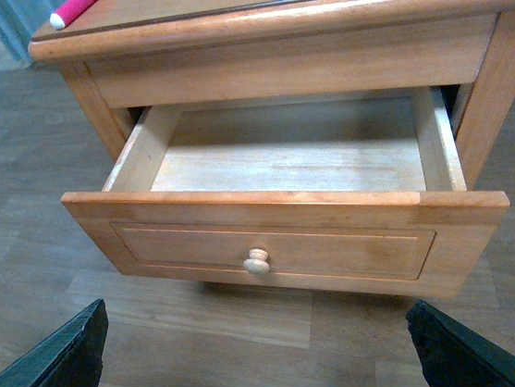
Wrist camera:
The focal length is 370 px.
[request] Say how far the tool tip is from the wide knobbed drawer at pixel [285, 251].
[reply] About 25.5 centimeters
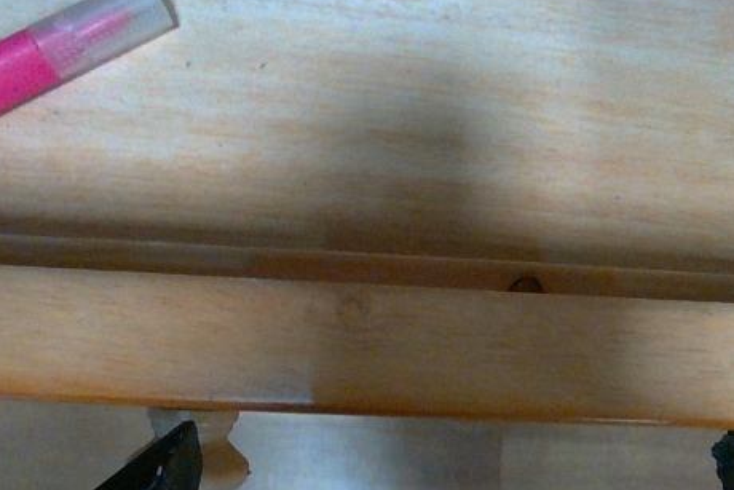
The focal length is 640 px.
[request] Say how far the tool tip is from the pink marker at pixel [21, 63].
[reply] About 16.2 centimeters
